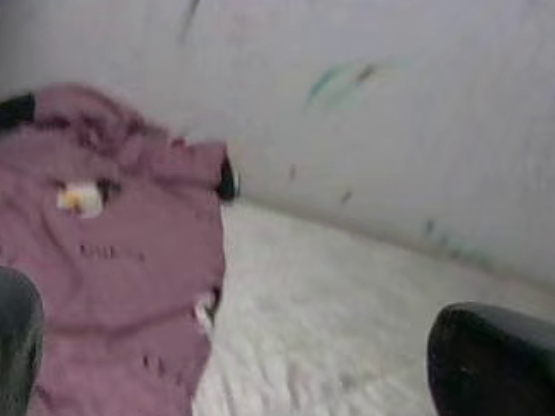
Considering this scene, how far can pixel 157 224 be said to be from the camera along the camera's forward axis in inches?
41.97

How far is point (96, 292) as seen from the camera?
0.838 m

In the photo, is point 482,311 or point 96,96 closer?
point 482,311

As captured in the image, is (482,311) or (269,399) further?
(269,399)

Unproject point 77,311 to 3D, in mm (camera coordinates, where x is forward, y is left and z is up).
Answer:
(777, 233, -119)

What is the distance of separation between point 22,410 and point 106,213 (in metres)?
0.979

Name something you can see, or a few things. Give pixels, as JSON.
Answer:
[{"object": "white wall", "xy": [448, 53]}]

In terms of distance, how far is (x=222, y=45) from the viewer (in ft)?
4.336

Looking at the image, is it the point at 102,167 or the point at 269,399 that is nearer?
the point at 269,399

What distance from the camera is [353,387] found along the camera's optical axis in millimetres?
880

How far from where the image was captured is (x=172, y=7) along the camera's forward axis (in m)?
1.293

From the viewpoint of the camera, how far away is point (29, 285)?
3.79 inches

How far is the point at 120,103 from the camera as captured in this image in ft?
4.387

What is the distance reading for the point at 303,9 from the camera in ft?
4.298

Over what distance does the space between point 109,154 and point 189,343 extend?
53.4 cm

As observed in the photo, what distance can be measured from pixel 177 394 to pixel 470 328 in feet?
2.163

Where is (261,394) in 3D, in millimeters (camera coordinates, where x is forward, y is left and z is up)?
(801, 19, -219)

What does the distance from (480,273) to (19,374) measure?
1.430 m
